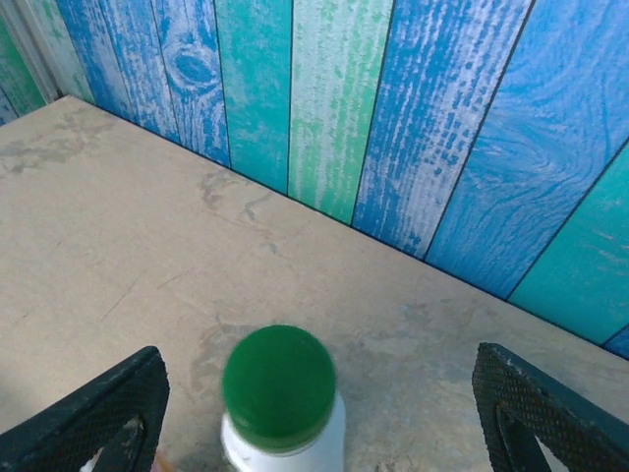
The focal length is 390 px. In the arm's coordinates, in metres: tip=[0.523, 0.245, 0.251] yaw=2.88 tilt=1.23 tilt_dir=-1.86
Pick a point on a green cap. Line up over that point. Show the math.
Green cap: at (278, 378)
Spot straight below the gripper: (313, 416)
Offset right in the image ≈ -0.012 m
Offset up in the image ≈ 0.011 m
Image right, in the arm's axes = (cos(yaw), sin(yaw)) = (cos(2.88), sin(2.88)) = (-0.966, 0.259)
Image up, in the arm's axes = (-sin(yaw), cos(yaw)) = (-0.259, -0.966)
Move = offset right × image right + offset up × image up = -0.012 × (-0.966, 0.259) + 0.011 × (-0.259, -0.966) = (0.009, -0.014) m
Target = tip + move = (0.523, 0.245) + (0.009, -0.014) = (0.532, 0.231) m
Length of the move = √(0.009² + (-0.014)²) = 0.017 m
Lined up already (within 0.02 m)? 0.017 < 0.02, so yes
